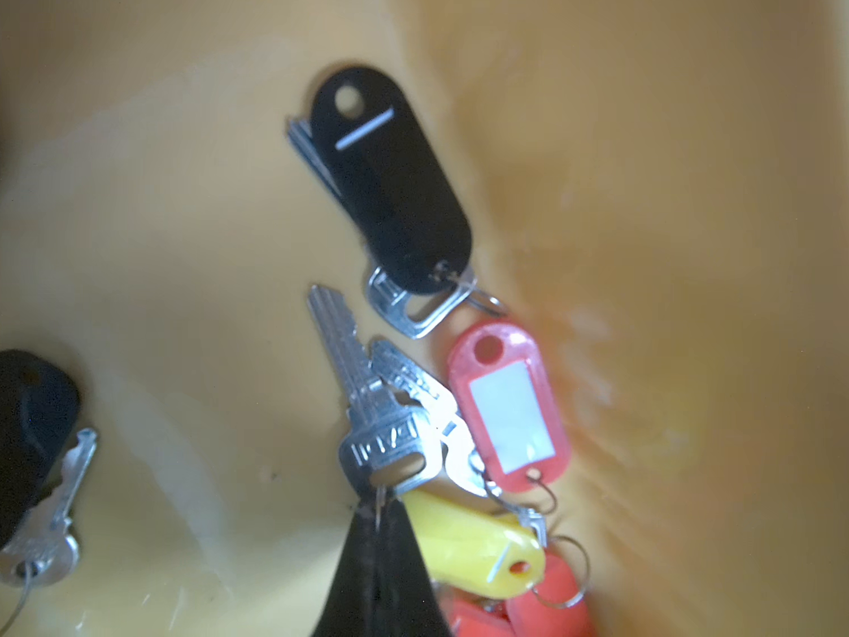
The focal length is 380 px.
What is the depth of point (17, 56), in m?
0.072
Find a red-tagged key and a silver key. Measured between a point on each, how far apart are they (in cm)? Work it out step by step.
Red-tagged key: at (500, 384), depth ≈ 9.1 cm
Silver key: at (394, 433), depth ≈ 9.4 cm
Difference across the image ≈ 2.8 cm
Depth difference = 9.4 − 9.1 = 0.3 cm
Straight-line distance = √(difference across the image² + depth difference²) = √(2.8² + 0.3²) = 2.8 cm
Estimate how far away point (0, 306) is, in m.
0.081
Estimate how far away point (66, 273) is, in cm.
8.1
